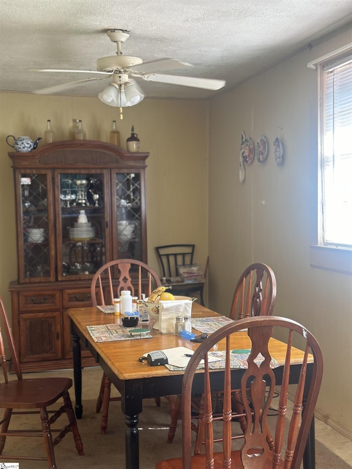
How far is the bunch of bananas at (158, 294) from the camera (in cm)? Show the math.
Edge pixels: (148, 302), (165, 286)
Actual size ≈ 13.2 cm
Apparent size = √((165 - 148)² + (302 - 286)²) = 23 px
Focal length ≈ 520 px
Distance from the camera = focal length · actual size / apparent size = 520 · 13.2 / 23 = 298.4 cm
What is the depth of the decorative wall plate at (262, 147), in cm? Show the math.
Edge pixels: (262, 135), (262, 163)
Actual size ≈ 22.4 cm
Apparent size = 163 - 135 = 28 px
Distance from the camera = focal length · actual size / apparent size = 520 · 22.4 / 28 = 416.0 cm
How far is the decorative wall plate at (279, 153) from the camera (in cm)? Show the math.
Edge pixels: (277, 137), (279, 166)
Actual size ≈ 21.8 cm
Apparent size = √((279 - 277)² + (166 - 137)²) = 29 px
Distance from the camera = focal length · actual size / apparent size = 520 · 21.8 / 29 = 390.9 cm
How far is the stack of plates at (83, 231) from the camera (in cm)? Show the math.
Edge pixels: (68, 231), (95, 231)
Actual size ≈ 24.1 cm
Apparent size = 95 - 68 = 27 px
Distance from the camera = focal length · actual size / apparent size = 520 · 24.1 / 27 = 464.1 cm
